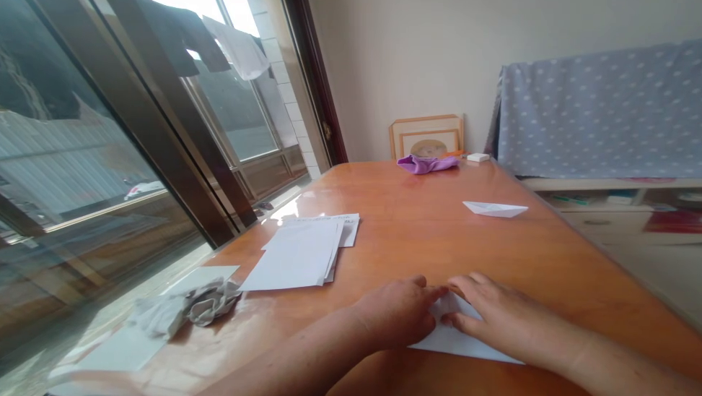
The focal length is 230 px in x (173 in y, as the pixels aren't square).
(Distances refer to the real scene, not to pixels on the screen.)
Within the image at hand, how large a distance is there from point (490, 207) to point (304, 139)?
1356 mm

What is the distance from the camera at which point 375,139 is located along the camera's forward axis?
1578mm

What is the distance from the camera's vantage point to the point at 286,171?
373.7 cm

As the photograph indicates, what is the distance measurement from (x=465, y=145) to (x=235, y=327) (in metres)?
1.59

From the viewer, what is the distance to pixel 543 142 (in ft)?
3.70

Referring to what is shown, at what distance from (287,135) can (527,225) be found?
3.49m

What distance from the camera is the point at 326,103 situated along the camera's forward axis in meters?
1.31

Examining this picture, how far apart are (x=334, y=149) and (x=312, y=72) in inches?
21.80

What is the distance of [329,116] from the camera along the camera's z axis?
1358 mm

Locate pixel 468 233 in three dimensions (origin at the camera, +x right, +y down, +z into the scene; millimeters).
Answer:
(261, 104, 490)

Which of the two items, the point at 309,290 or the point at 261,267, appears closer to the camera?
the point at 309,290

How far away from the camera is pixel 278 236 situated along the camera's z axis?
0.60 m

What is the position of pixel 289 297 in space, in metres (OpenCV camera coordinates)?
(-0.101, 0.220, 0.416)

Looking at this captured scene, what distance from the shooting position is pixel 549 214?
1.661 ft

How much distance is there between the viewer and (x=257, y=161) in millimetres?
3068

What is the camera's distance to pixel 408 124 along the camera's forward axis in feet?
4.89

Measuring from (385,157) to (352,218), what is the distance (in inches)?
44.12

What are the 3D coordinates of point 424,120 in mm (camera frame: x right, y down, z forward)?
(494, -700, 1468)

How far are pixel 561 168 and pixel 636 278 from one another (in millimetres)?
1231
